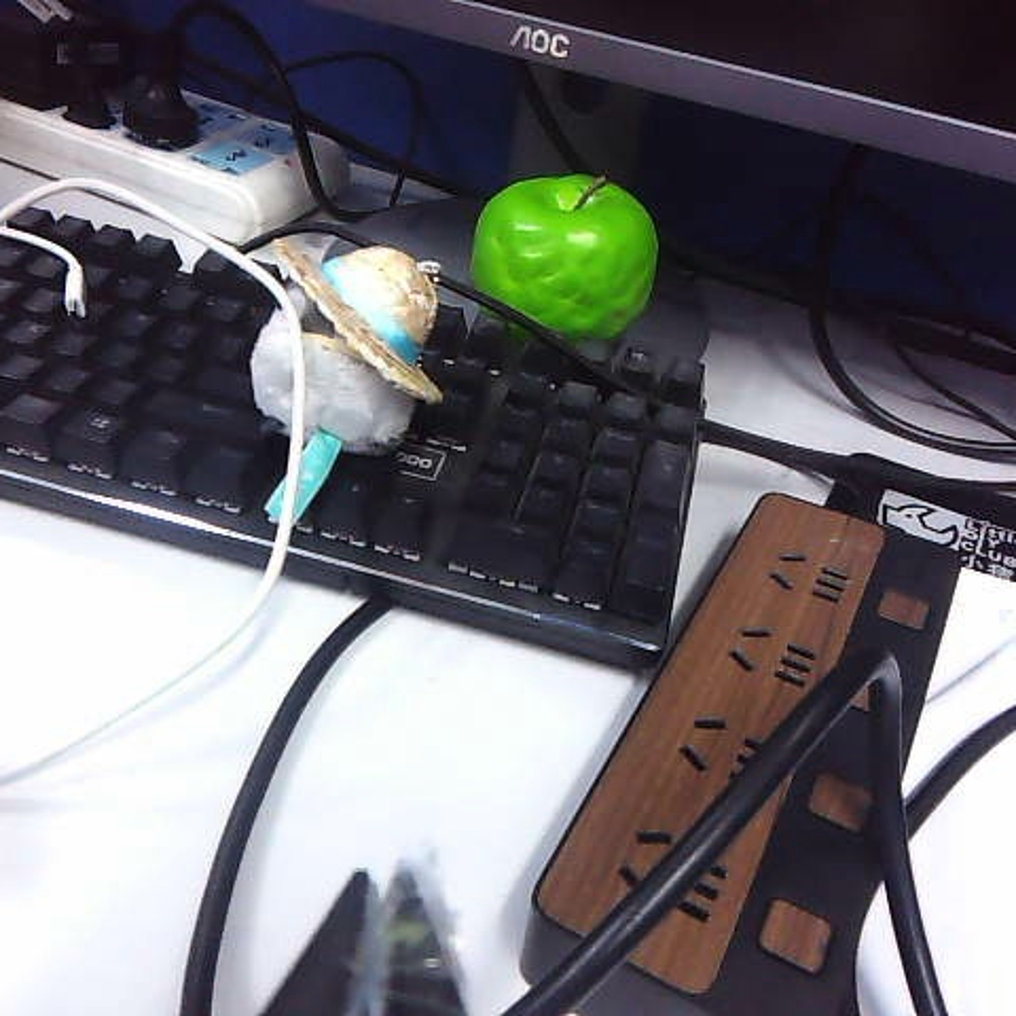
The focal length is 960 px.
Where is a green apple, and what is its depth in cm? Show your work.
Pixel: (568, 244)
Opposite edges: (488, 206), (648, 291)
Size in the image = sqrt((648 - 488)**2 + (291 - 206)**2) = 181 px
Actual size ~ 7.7 cm
Depth = focal length * actual size / size in the image = 960 * 7.7 / 181 = 40.8 cm
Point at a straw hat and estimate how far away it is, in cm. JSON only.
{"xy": [375, 295], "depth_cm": 30.3}
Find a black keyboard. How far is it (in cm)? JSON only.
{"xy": [525, 509], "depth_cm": 32.1}
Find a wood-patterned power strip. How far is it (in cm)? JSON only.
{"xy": [807, 581], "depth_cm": 31.8}
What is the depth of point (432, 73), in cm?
55.5
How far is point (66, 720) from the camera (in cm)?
28.1
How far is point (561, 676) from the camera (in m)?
0.32
